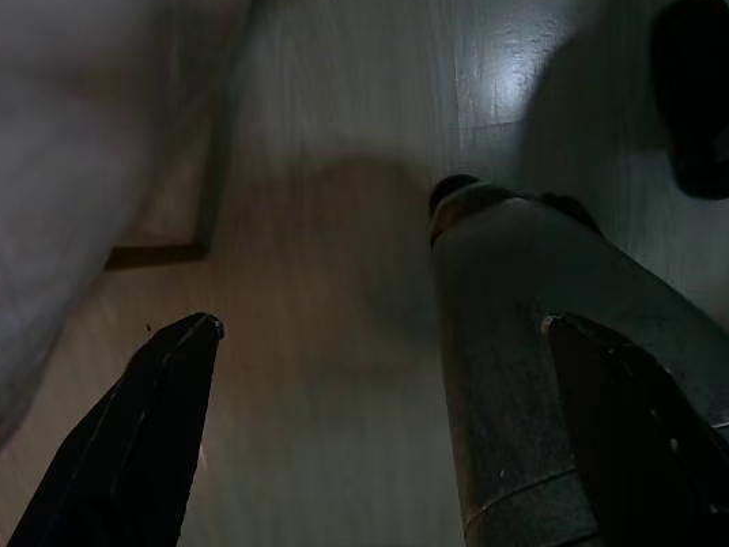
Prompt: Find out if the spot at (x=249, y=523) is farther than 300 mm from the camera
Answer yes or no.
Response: yes

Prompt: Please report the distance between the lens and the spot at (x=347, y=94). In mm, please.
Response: 540

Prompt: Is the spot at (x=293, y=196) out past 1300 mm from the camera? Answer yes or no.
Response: no

